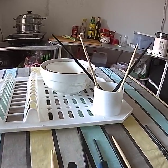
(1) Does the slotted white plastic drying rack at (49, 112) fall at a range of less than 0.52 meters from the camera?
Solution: Yes
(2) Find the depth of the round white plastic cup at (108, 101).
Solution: 0.34 meters
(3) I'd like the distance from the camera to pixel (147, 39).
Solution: 1.55 meters
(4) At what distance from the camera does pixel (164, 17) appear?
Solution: 1.66 meters
